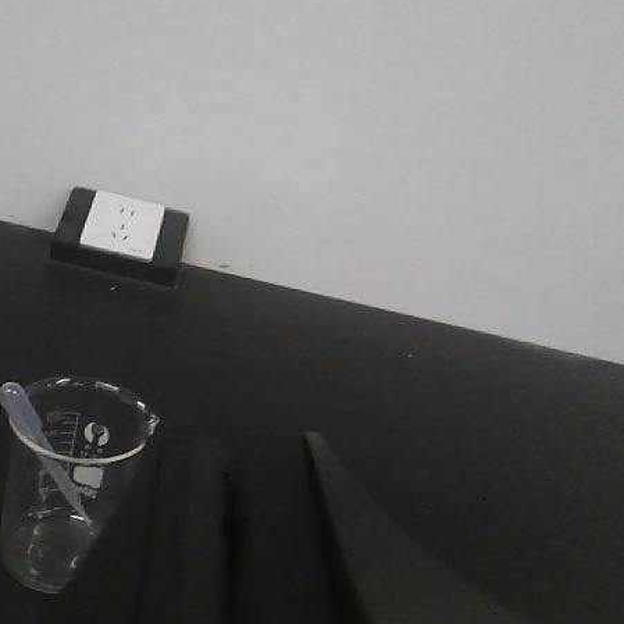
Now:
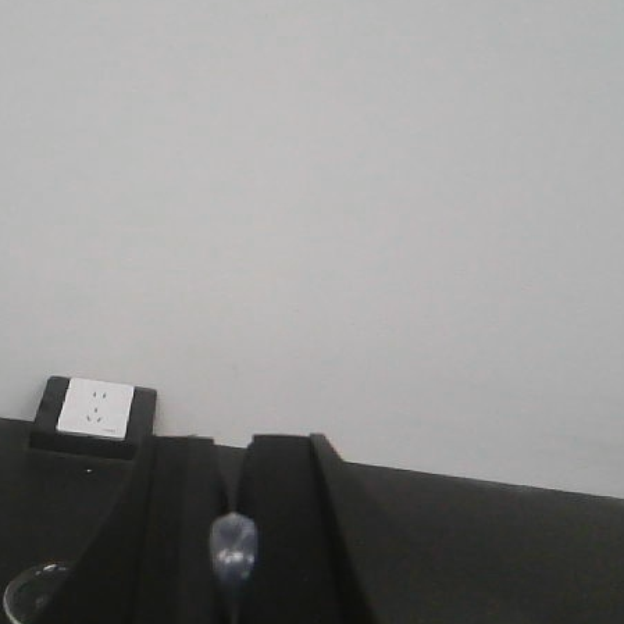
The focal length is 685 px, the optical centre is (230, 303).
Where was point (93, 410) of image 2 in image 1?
[120, 227]
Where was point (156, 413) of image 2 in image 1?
[187, 237]
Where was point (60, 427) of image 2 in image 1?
[83, 241]
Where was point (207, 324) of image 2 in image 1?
[252, 145]
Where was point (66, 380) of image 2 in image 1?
[91, 192]
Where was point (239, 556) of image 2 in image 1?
moved
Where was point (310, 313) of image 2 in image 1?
[369, 142]
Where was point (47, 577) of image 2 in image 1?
[60, 389]
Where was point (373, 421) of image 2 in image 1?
[420, 270]
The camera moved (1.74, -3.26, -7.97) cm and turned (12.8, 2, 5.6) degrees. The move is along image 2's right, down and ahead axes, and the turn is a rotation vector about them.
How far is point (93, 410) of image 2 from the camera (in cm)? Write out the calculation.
Match in image 1: (120, 227)
Lens distortion: small
With the camera's turn undone = (120, 227) rotated by (-12.8, -2, -5.6) degrees = (96, 393)
Parallax in y = 393 − 410 = -17 px
Pixels from centre = 393 − 303 = 90 px
Depth = (focal length × move down − pixels from centre × move ahead) ÷ parallax = (685 × (-3.26) − 90 × (-7.97)) ÷ (-17) = (-2233.1 − (-717.3)) ÷ (-17) = -1515.8 ÷ (-17) = 89.2 cm
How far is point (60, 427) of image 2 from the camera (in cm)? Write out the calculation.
Match in image 1: (83, 241)
Lens distortion: small
With the camera's turn undone = (83, 241) rotated by (-12.8, -2, -5.6) degrees = (59, 411)
Parallax in y = 411 − 427 = -16 px
Pixels from centre = 411 − 303 = 108 px
Depth = (focal length × move down − pixels from centre × move ahead) ÷ parallax = (685 × (-3.26) − 108 × (-7.97)) ÷ (-16) = (-2233.1 − (-860.76)) ÷ (-16) = -1372.34 ÷ (-16) = 85.8 cm
